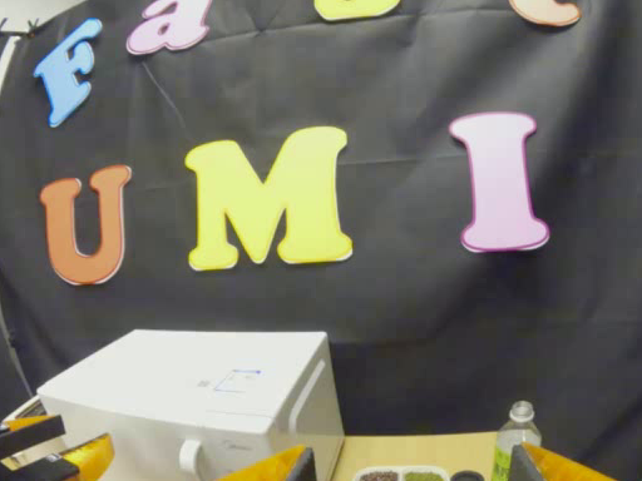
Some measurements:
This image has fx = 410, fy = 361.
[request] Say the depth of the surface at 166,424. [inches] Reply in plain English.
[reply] Estimated at 16.2 in.
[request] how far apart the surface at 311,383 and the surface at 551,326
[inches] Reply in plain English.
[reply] Roughly 19.2 in in a straight line.
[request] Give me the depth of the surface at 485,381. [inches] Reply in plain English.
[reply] I'd estimate 28.7 in.
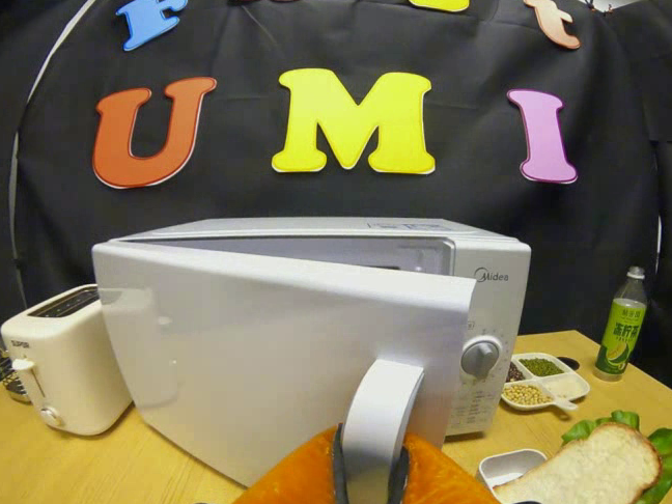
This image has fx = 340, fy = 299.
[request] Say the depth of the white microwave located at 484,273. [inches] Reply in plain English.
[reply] Estimated at 9.6 in.
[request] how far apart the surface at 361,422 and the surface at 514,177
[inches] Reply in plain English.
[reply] Roughly 28.1 in in a straight line.
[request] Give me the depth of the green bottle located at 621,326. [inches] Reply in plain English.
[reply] I'd estimate 13.3 in.
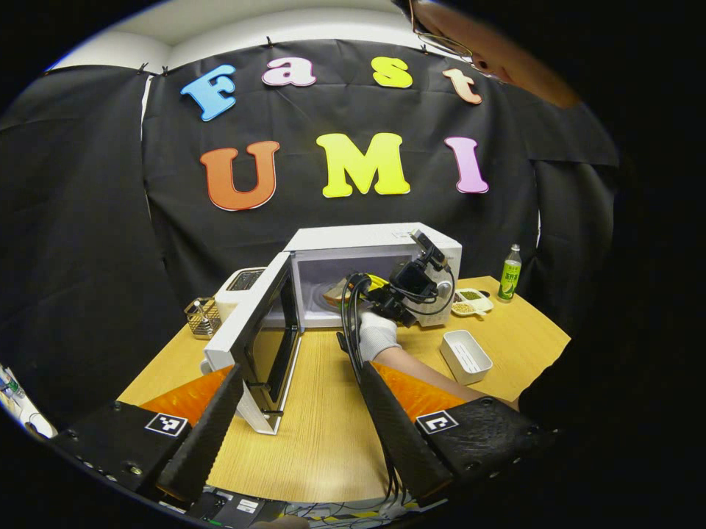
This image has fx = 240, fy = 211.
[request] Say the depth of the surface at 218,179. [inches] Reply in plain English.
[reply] Estimated at 27.8 in.
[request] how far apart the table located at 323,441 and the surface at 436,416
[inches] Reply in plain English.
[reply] Roughly 12.2 in in a straight line.
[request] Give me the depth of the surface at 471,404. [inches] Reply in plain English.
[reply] I'd estimate 3.1 in.
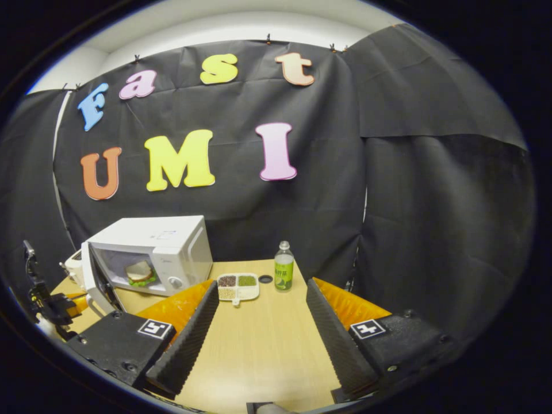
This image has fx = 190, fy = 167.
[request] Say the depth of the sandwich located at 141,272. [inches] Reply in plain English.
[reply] Estimated at 20.6 in.
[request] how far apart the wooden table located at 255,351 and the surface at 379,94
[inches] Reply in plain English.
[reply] Roughly 45.5 in in a straight line.
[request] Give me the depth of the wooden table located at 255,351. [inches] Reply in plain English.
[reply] I'd estimate 13.3 in.
